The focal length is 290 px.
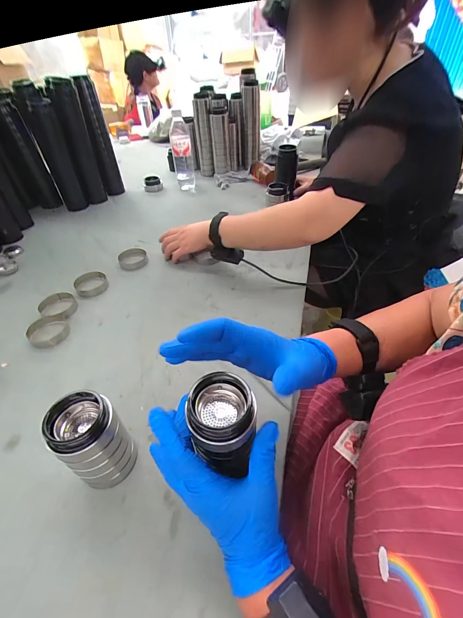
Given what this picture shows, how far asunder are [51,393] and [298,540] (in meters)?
0.385

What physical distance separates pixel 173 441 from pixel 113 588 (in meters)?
0.157

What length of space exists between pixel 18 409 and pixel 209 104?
3.355 feet

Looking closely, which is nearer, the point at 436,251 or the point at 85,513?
the point at 85,513

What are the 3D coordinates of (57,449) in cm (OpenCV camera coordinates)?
(-16.2, 13.1, 27.0)

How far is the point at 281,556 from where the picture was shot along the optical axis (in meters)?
0.238

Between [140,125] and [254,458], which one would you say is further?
[140,125]

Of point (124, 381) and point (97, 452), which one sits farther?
point (124, 381)

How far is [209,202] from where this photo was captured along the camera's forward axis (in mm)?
960

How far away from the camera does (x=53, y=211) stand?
0.948 metres

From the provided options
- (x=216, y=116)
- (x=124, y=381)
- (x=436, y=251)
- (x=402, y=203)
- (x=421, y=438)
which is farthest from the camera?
(x=216, y=116)

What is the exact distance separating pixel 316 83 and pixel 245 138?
0.276 metres

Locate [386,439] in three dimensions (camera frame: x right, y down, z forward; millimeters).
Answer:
(120, 101, 224)

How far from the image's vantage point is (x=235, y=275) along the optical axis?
2.106 feet

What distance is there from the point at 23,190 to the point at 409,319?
3.625 ft

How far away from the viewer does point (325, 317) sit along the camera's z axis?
114.8cm

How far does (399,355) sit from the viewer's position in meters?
0.336

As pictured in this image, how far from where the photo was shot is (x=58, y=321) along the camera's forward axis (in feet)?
1.761

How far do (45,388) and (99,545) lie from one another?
0.790 feet

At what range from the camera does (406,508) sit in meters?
0.179

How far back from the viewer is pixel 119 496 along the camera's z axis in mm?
325

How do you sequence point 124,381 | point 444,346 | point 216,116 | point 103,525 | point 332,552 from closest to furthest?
1. point 444,346
2. point 332,552
3. point 103,525
4. point 124,381
5. point 216,116

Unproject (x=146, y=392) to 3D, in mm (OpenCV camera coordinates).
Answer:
(-129, 126, 438)
